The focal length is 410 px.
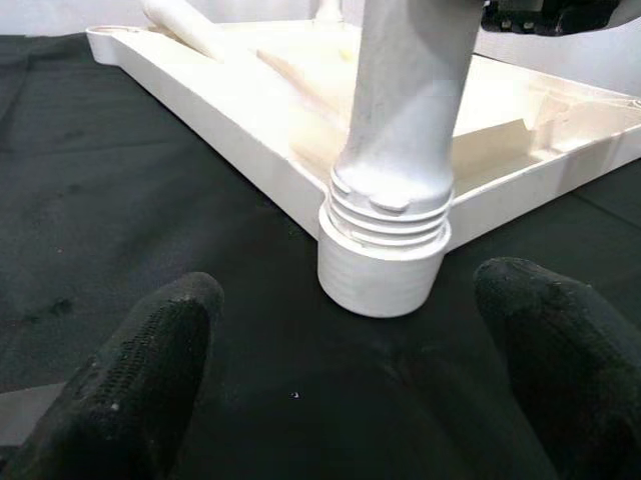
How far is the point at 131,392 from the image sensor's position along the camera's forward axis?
0.204 feet

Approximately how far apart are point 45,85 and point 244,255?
0.344 metres

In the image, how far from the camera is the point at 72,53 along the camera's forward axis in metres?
0.491

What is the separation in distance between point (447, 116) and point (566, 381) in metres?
0.092

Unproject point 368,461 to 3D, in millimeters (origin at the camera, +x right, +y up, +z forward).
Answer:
(14, -70, 127)

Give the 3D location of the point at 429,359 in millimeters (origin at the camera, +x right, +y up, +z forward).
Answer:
(41, -48, 161)

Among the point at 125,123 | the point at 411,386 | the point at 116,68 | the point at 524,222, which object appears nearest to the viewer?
the point at 411,386

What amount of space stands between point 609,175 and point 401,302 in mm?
257

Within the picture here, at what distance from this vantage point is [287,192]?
0.724 feet

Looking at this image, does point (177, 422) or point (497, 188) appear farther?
point (497, 188)

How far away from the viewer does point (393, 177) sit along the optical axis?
0.142 m

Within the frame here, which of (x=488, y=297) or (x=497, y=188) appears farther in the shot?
(x=497, y=188)

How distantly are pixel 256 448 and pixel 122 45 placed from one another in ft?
1.396

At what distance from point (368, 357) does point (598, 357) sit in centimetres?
10.3

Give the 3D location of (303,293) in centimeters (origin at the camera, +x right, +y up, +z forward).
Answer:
(-0.9, -2.5, 18.5)

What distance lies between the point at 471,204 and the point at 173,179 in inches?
7.19

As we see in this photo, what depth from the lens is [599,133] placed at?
1.101ft

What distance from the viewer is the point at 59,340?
6.14 inches

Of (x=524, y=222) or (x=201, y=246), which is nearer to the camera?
(x=201, y=246)

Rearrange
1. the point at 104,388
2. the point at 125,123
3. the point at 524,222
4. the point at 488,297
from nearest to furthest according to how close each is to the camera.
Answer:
the point at 104,388
the point at 488,297
the point at 524,222
the point at 125,123

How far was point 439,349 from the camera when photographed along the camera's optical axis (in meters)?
0.165

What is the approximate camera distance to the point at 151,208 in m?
0.235

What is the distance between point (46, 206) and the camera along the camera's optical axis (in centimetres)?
23.0
